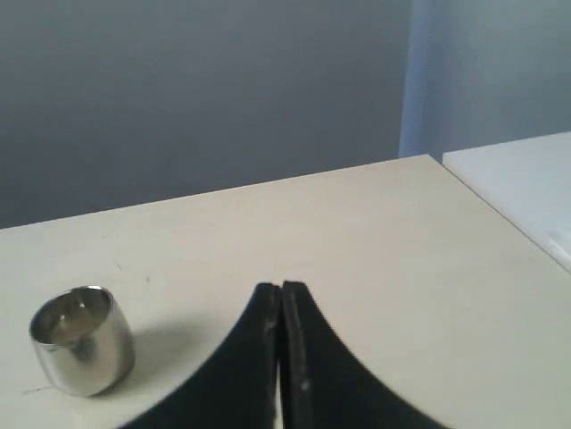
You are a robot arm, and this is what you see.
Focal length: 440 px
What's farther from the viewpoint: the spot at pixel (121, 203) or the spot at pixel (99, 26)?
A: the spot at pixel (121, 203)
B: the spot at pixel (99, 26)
A: the spot at pixel (121, 203)
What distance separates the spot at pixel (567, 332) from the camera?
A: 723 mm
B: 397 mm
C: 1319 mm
B: 397 mm
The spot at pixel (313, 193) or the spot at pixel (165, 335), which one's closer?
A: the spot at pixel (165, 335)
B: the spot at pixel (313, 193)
A: the spot at pixel (165, 335)
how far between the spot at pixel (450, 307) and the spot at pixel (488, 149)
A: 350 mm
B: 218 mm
A: 350 mm
